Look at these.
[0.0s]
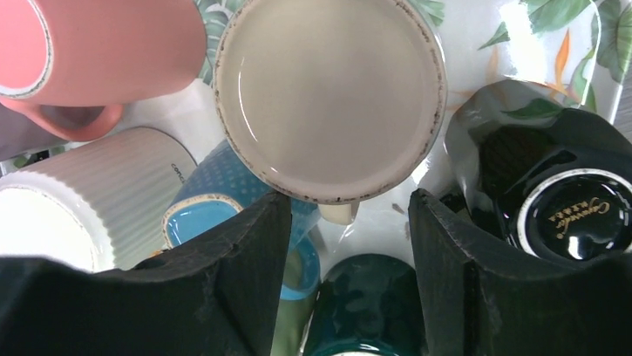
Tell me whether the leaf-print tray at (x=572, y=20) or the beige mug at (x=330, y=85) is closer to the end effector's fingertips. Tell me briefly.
The answer is the beige mug.
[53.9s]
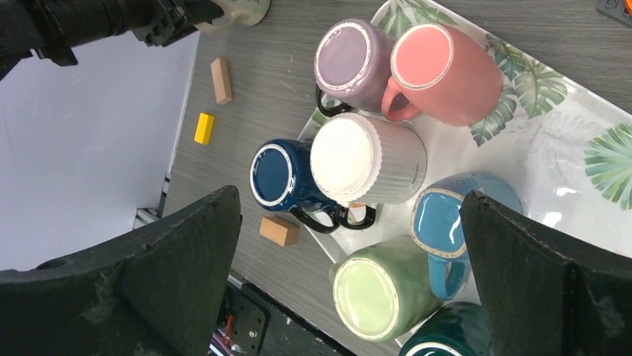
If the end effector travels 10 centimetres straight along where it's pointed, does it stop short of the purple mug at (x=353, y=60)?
Yes.
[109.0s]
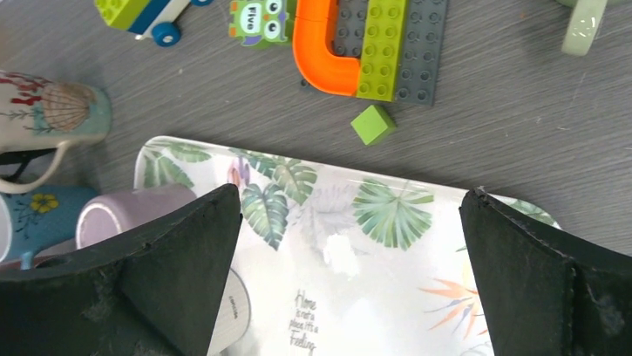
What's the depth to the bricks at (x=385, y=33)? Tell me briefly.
About 31.0 centimetres.
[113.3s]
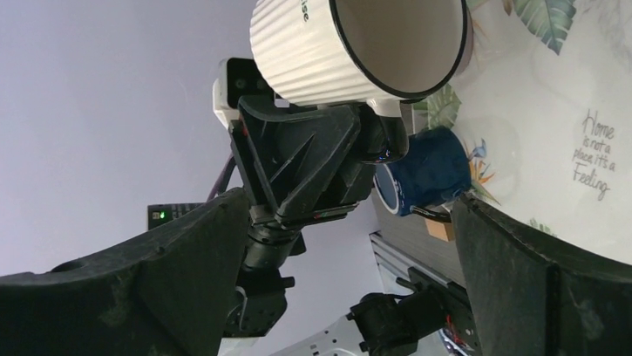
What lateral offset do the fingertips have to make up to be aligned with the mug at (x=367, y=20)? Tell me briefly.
Close to 0.9 centimetres to the right.
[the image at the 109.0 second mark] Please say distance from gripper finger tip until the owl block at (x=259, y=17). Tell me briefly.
27.3 centimetres in a straight line.
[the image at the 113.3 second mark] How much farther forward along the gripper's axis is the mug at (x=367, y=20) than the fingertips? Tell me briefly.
10.3 centimetres forward.
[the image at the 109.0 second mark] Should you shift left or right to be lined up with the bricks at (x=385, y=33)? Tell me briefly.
For the bricks at (x=385, y=33), it's right.
